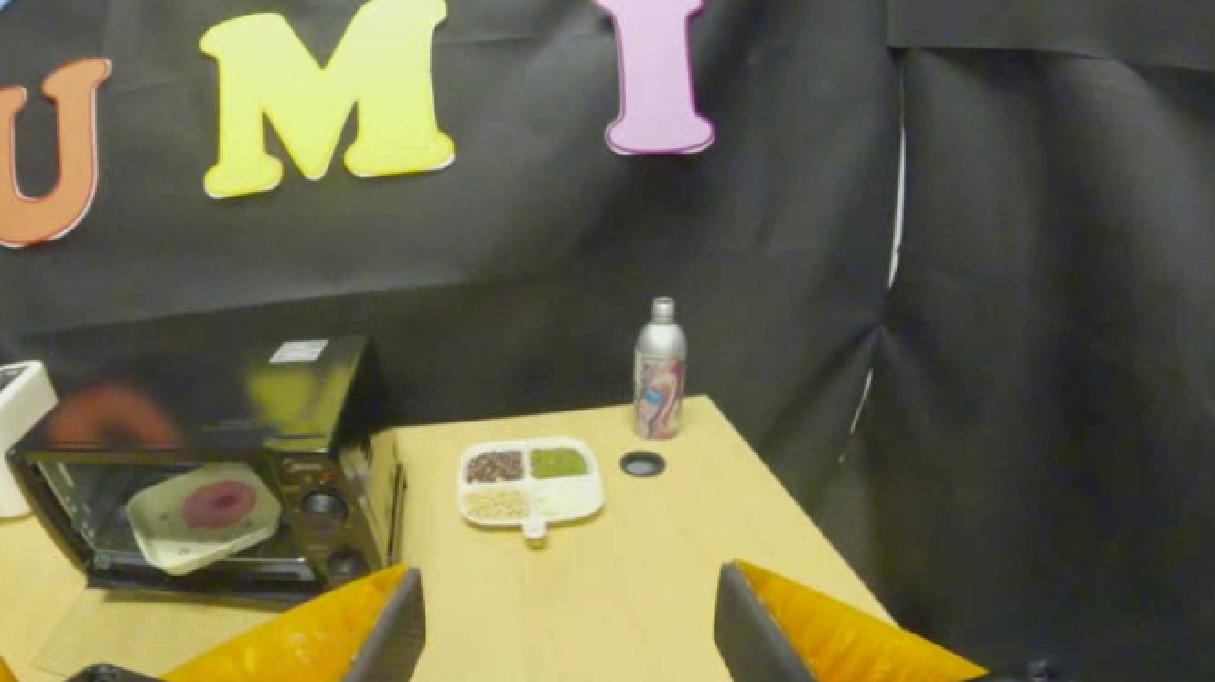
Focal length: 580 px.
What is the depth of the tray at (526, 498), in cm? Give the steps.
True size ≈ 16.0 cm
Edge pixels: (456, 490), (602, 490)
Size in pixels = 602 - 456 = 146 px
Distance from the camera = focal length × true size / size in pixels = 580 × 16.0 / 146 = 63.6 cm
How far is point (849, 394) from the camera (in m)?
1.001
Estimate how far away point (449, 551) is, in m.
0.536
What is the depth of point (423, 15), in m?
0.661
